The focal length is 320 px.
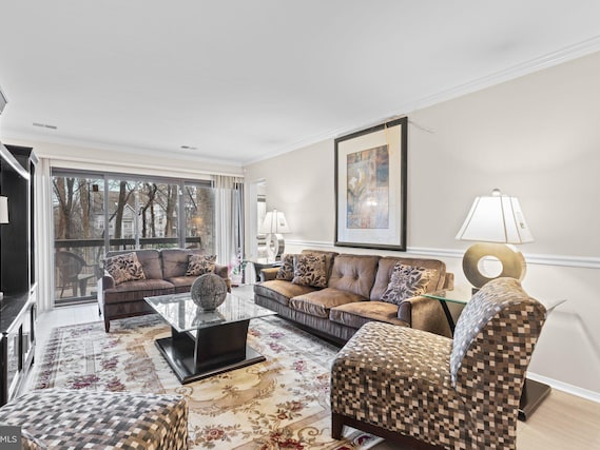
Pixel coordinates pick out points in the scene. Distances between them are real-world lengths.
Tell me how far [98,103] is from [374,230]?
10.6ft

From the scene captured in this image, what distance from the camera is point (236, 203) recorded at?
20.3ft

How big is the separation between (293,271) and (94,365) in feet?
7.46

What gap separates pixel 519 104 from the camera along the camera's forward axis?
266cm

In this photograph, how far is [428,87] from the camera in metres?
3.00

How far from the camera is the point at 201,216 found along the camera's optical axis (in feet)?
19.8

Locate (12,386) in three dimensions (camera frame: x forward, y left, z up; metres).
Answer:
(1.95, 1.81, -1.01)

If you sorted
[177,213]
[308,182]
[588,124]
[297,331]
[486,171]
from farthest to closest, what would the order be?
1. [177,213]
2. [308,182]
3. [297,331]
4. [486,171]
5. [588,124]

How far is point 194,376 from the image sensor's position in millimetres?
2440

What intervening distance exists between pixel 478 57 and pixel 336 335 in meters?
2.53

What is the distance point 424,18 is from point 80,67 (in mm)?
2515

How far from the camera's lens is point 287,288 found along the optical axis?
371 cm

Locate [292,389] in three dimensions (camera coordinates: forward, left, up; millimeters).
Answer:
(2345, 57, -1195)

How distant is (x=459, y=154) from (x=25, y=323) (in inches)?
151

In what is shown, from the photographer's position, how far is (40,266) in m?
4.32

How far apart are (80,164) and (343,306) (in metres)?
4.37

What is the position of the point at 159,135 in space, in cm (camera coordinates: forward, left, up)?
(437, 194, 123)

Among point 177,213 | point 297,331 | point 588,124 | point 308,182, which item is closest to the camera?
point 588,124

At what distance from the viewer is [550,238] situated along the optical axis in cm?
251

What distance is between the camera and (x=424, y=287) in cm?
286

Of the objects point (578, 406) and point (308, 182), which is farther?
point (308, 182)

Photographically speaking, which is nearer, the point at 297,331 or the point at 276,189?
the point at 297,331

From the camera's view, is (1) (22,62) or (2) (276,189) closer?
(1) (22,62)
